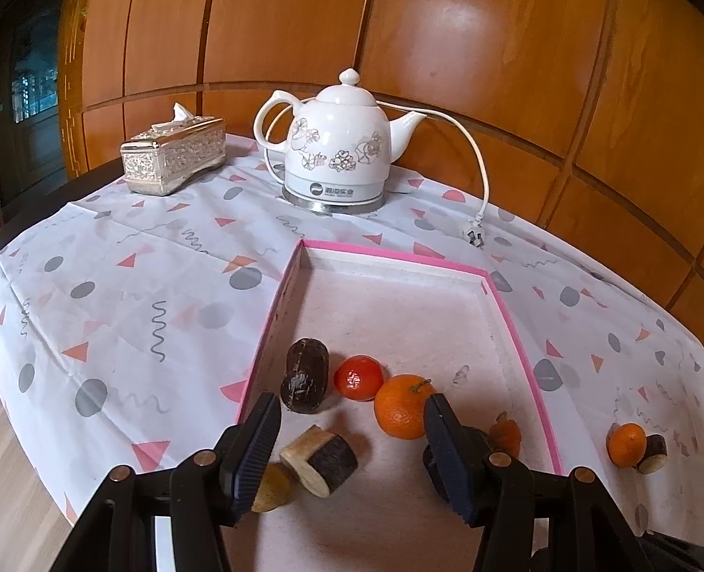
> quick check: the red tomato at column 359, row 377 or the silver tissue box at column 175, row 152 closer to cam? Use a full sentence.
In this photo, of the red tomato at column 359, row 377 and the silver tissue box at column 175, row 152, the one closer to the camera is the red tomato.
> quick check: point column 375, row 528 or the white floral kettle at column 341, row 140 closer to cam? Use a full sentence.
In this photo, of point column 375, row 528 and the white floral kettle at column 341, row 140, the one closer to the camera is point column 375, row 528.
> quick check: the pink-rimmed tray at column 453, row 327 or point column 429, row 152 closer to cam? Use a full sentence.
In this photo, of the pink-rimmed tray at column 453, row 327 and point column 429, row 152, the one closer to the camera is the pink-rimmed tray at column 453, row 327.
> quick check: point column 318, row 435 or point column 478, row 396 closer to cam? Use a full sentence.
In this photo, of point column 318, row 435 and point column 478, row 396, the one closer to the camera is point column 318, row 435.
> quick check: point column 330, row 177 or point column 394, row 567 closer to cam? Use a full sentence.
In this photo, of point column 330, row 177 and point column 394, row 567, the one closer to the camera is point column 394, row 567.
